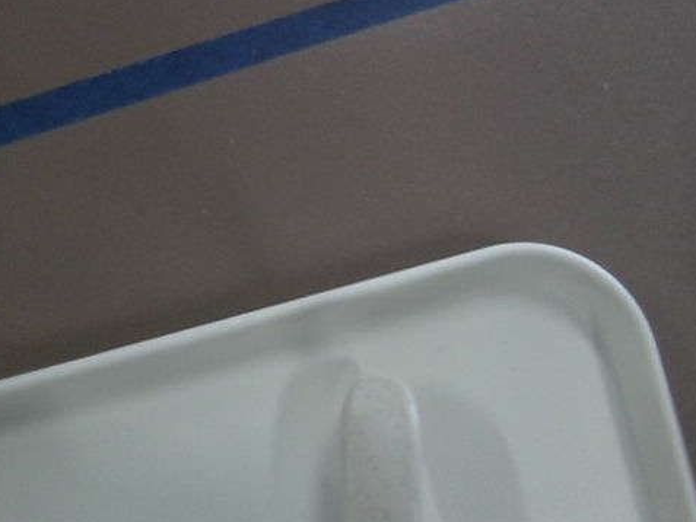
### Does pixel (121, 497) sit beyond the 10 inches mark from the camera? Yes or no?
No.

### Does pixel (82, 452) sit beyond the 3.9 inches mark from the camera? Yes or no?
Yes.

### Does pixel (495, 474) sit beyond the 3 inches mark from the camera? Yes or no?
Yes.

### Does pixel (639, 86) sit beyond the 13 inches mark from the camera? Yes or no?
No.

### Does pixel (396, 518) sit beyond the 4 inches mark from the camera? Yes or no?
Yes.

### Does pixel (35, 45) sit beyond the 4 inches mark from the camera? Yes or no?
Yes.

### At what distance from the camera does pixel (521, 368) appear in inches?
Roughly 6.9 inches.

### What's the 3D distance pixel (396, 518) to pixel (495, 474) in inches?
Roughly 1.4 inches.

